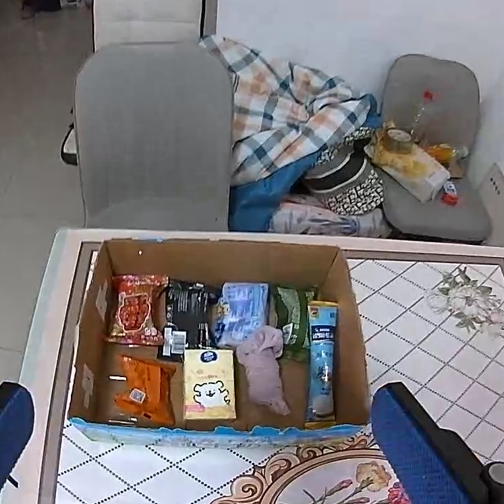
The width of the yellow tissue pack at (210, 393) is 6.4 cm.
Of the black packet at (188, 312) and the cardboard box, nearest the camera position is the cardboard box.
The picture puts the red snack bag at a depth of 57.1 cm.
The Euclidean distance from the pink soft cloth at (264, 361) to the grey chair at (153, 143) measures 66.4 cm.
The tall blue tube pack at (322, 368) sits 51.3 cm from the camera.
